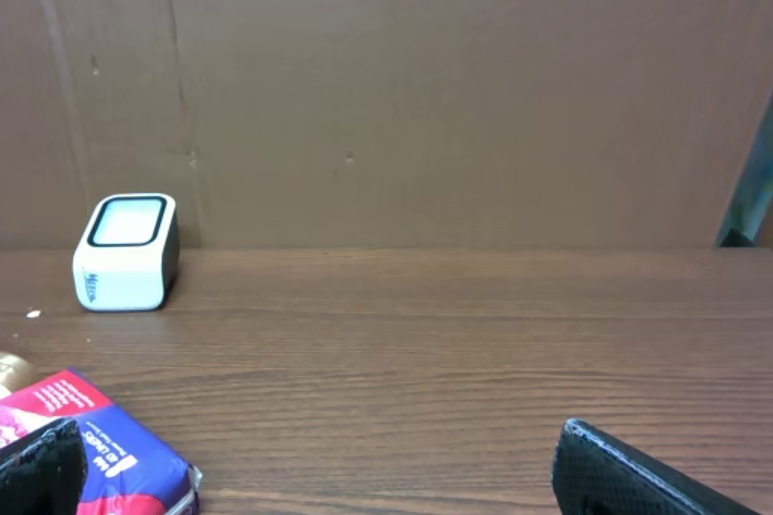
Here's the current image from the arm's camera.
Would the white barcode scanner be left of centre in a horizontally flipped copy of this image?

no

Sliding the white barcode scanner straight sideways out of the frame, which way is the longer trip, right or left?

right

